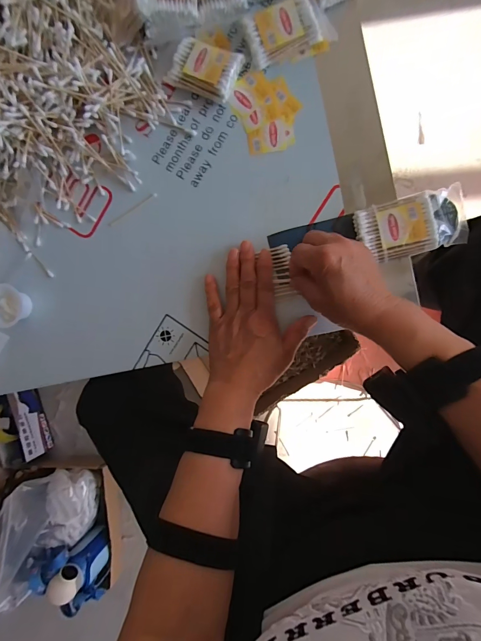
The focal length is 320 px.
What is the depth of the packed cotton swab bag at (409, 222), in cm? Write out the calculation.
Edges: (356, 240), (465, 211)
Actual size ≈ 12.0 cm
Size in the image = sqrt((465 - 356)^2 + (240 - 211)^2) = 113 px
Distance = focal length * actual size / size in the image = 320 * 12.0 / 113 = 34.0 cm
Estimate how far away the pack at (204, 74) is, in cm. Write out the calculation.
Edges: (173, 56), (236, 80)
Actual size ≈ 7.7 cm
Size in the image = sqrt((236 - 173)^2 + (80 - 56)^2) = 67 px
Distance = focal length * actual size / size in the image = 320 * 7.7 / 67 = 36.8 cm
